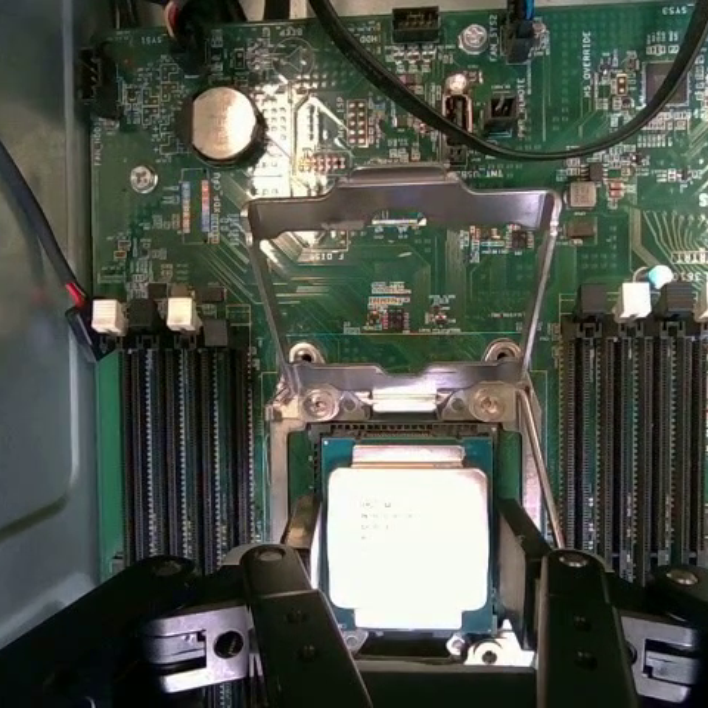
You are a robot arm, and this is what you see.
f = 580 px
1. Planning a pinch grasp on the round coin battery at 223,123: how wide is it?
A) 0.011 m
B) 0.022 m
B
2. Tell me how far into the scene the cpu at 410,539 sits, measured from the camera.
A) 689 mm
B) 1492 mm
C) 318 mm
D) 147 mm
D
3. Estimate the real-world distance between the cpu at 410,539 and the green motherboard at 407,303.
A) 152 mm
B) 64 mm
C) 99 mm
B
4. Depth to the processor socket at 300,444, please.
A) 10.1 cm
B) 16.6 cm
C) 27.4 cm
B
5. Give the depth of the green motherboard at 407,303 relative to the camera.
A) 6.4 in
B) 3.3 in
A
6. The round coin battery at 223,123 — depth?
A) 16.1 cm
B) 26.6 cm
A
